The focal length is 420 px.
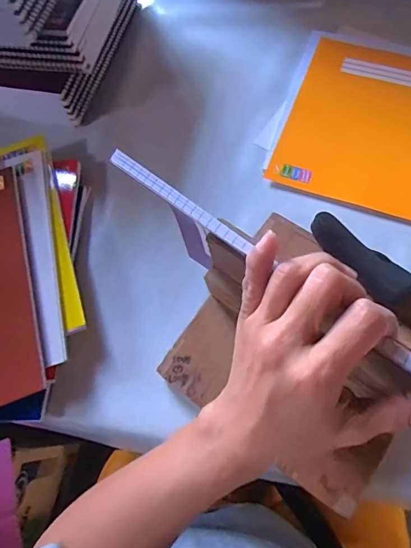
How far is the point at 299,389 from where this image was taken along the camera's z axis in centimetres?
20.1

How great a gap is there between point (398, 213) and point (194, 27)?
40.7 cm

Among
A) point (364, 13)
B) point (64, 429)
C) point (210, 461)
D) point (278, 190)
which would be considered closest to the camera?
point (210, 461)

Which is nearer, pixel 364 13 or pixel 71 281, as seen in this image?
pixel 71 281

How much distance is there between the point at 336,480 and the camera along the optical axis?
35.6cm

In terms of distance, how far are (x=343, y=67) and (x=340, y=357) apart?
0.47 meters

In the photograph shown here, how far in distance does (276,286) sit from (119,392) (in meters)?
0.27

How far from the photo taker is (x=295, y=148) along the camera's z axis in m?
0.48

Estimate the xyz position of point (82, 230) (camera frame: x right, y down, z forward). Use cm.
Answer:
(-13.6, -5.3, 49.5)

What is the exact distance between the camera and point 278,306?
0.700 feet

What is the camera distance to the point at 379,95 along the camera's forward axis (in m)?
0.49

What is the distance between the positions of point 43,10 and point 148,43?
0.17m

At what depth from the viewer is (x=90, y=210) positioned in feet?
1.67

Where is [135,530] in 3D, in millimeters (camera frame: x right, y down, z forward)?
(-39, 152, 283)

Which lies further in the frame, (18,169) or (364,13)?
(364,13)

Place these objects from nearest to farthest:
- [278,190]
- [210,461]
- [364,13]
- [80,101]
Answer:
[210,461]
[278,190]
[80,101]
[364,13]

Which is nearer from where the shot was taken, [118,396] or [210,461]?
[210,461]

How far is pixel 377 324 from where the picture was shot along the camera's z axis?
18.9cm

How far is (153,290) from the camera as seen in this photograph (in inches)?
18.54

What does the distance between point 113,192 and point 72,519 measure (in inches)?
12.97

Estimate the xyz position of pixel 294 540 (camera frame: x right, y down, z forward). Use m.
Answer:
(0.095, 0.272, 0.461)

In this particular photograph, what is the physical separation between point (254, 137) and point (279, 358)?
0.37m

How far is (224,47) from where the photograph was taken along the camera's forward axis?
56.5cm
